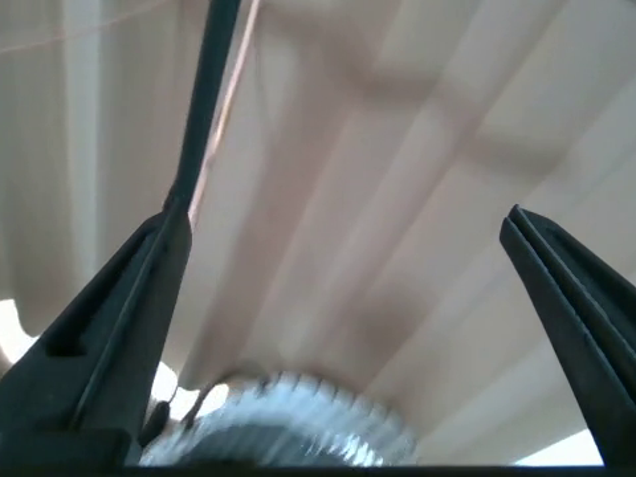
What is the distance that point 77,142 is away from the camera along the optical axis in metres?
0.59

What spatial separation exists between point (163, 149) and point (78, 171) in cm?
15.5

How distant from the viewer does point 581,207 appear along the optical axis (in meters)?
0.50

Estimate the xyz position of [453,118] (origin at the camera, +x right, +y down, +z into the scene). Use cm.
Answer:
(14.7, -12.9, 46.4)

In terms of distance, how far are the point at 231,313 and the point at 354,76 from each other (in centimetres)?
49.2

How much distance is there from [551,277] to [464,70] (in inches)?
12.96

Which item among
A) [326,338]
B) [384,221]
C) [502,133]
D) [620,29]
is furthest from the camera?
[326,338]

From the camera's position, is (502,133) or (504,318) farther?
(504,318)

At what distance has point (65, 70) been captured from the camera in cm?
52.0

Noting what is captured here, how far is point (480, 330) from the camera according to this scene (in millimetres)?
675

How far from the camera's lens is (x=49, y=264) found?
807 mm

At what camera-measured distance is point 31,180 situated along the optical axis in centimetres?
66.7

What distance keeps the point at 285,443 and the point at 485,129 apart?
0.69 meters

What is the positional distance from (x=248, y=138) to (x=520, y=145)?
312 millimetres

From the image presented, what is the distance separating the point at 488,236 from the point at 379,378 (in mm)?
389

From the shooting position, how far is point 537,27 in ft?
1.27

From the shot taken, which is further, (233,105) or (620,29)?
(233,105)

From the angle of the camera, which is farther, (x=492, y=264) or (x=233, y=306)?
(x=233, y=306)

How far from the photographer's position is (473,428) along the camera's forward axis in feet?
2.90

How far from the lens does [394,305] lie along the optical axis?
67.1cm

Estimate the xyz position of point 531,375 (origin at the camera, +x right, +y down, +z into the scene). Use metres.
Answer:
(0.365, 0.233, 0.729)

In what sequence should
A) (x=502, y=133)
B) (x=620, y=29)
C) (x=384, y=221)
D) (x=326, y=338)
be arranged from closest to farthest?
(x=620, y=29), (x=502, y=133), (x=384, y=221), (x=326, y=338)

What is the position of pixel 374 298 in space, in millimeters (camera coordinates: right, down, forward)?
(89, 93, 669)
